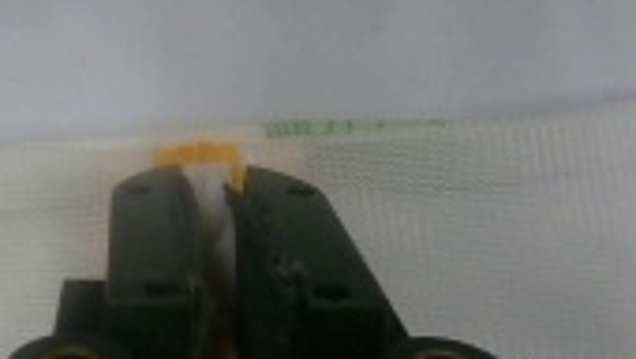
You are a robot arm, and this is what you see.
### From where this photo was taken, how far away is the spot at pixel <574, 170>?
134 mm

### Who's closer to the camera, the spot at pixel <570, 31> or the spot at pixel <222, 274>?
the spot at pixel <222, 274>

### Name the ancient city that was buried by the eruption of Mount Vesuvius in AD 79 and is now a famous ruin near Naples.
The city was Pompeii.

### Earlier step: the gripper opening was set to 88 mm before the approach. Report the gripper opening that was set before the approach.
The gripper opening was set to 88 mm.

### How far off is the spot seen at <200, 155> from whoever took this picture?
105 mm

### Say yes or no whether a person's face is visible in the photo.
No, there is no face in view.

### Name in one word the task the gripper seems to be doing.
Grasping

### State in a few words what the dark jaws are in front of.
A whitish, mesh-like material

